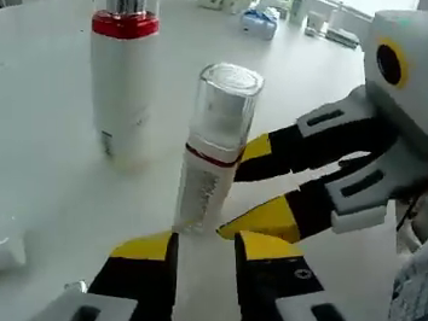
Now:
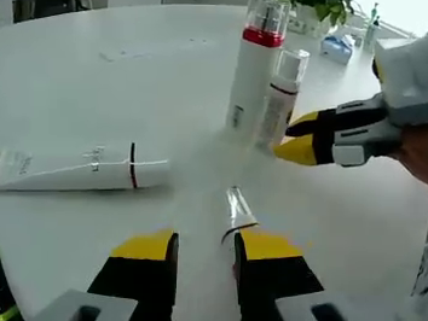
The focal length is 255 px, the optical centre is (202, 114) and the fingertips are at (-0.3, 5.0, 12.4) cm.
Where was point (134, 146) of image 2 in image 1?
out of view
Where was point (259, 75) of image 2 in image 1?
[122, 86]
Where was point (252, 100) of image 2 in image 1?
[120, 123]
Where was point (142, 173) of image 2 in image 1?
out of view
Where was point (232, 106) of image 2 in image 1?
[99, 132]
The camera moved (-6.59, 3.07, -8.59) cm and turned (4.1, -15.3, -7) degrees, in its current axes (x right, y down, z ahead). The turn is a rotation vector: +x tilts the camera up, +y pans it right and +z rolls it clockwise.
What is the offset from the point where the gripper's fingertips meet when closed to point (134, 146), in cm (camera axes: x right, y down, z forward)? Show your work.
Same point in image 1: out of view, so can't triangulate
Depth ~ 22.3 cm
Right of the camera ~ -6.1 cm
Down from the camera ~ 2.9 cm
From the fingertips = (right, down, depth) - fingertips = (-6.1, 2.9, 22.3) - (-0.3, 5.0, 12.4) = (-5.8, -2.1, 9.9) cm
Is that point where the fingertips would close? no
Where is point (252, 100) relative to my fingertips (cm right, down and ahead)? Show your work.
Same point in image 1: (120, 123)
Lens distortion: small
Corrected for the turn = (120, 123) rotated by (-4.1, 15.3, 7) degrees = (189, 135)
Shift in x = 189 - 252 = -63 px
Pixels from centre = 189 - 202 = -13 px
Depth = (focal length * move right - pixels from centre * move ahead) / shift = (255 * (-6.59) - (-13) * (-8.59)) / (-63) = (-1680.45 - 111.67) / (-63) = -1792.12 / (-63) = 28.4 cm
Right of the camera = (x - centre x) * depth / focal length = (252 - 202) * 28.4 / 255 = 5.6 cm
Down from the camera = (y - centre y) * depth / focal length = (100 - 114) * 28.4 / 255 = -1.6 cm
From the fingertips = (right, down, depth) - fingertips = (5.6, -1.6, 28.4) - (-0.3, 5.0, 12.4) = (5.9, -6.6, 16.0) cm
Is that point where the fingertips would close? no
